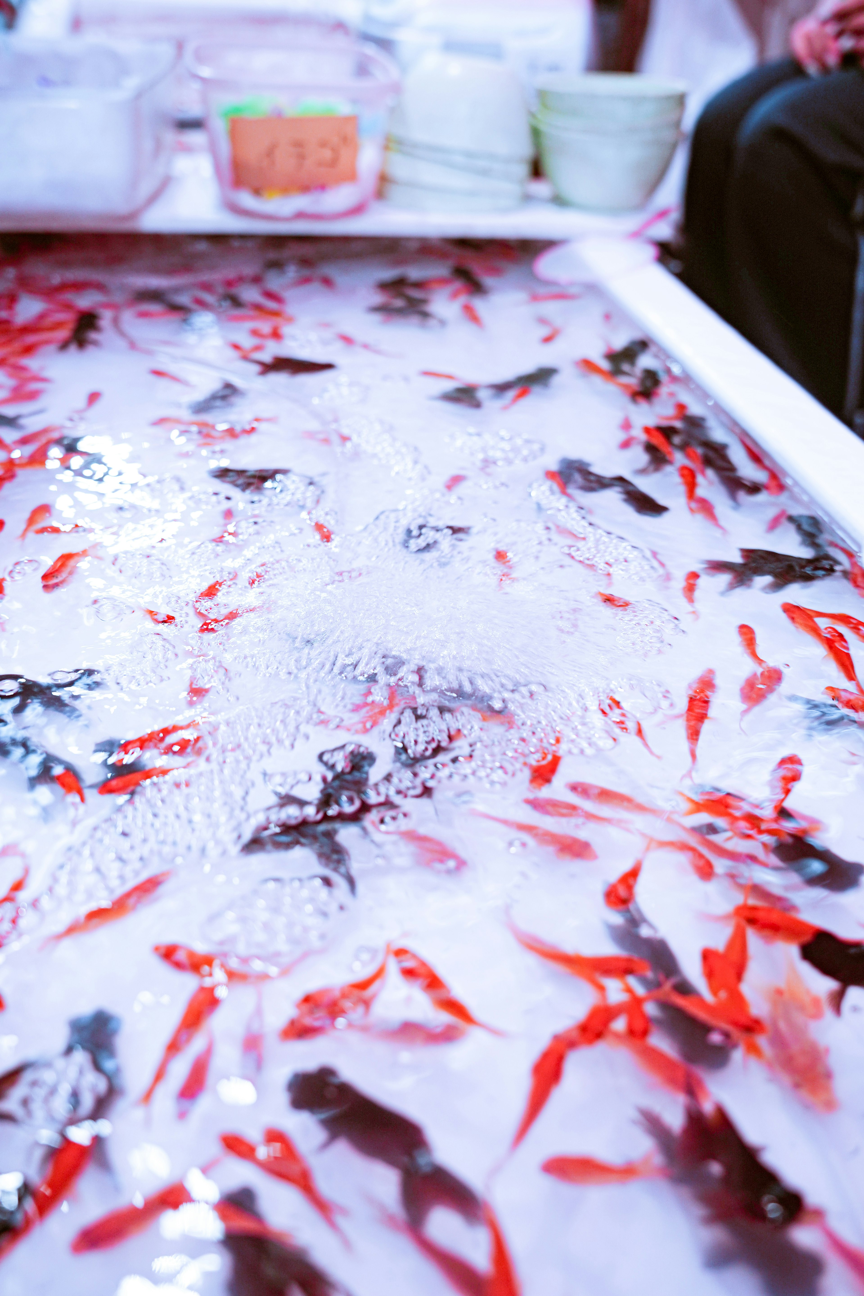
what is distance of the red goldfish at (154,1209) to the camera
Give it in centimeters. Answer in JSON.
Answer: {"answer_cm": 33.0}
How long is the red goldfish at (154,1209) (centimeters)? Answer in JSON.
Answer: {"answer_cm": 6.2}
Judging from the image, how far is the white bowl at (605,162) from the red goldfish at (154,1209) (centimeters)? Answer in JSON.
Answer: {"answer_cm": 73.1}
